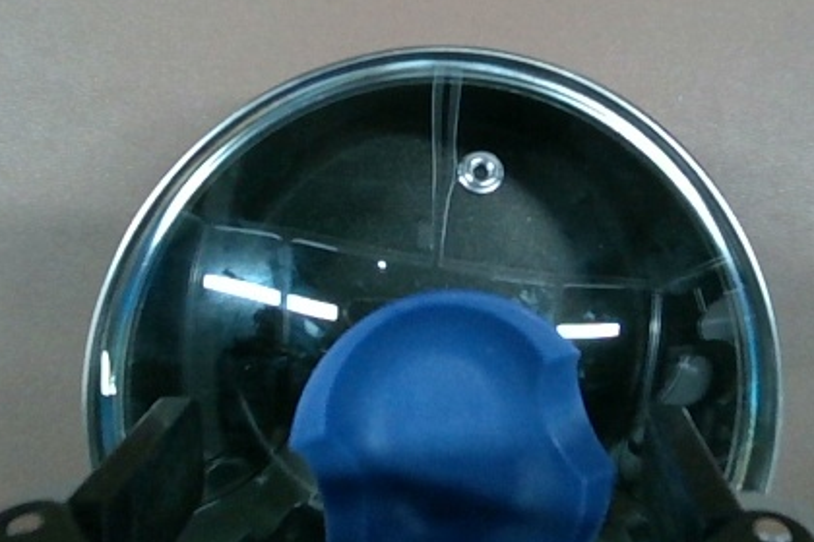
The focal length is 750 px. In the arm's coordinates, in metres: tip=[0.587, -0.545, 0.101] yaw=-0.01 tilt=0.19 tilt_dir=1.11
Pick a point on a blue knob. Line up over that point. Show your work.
Blue knob: at (450, 436)
Where the gripper would land: (424, 446)
Error right in the picture ≈ 0.005 m
Error up in the picture ≈ 0.010 m
Picture right, in the arm's axes = (cos(yaw), sin(yaw)) = (cos(-0.01), sin(-0.01)) = (1.000, -0.010)
Picture up, in the arm's axes = (-sin(yaw), cos(yaw)) = (0.010, 1.000)
Move = error right * picture right + error up * picture up = 0.005 * (1.000, -0.010) + 0.010 * (0.010, 1.000) = (0.005, 0.010) m
Goal = tip + move = (0.587, -0.545) + (0.005, 0.010) = (0.592, -0.535) m
Length of the move = sqrt(0.005^2 + 0.010^2) = 0.011 m
Lined up already (within 0.02 m)? 0.011 < 0.02, so yes
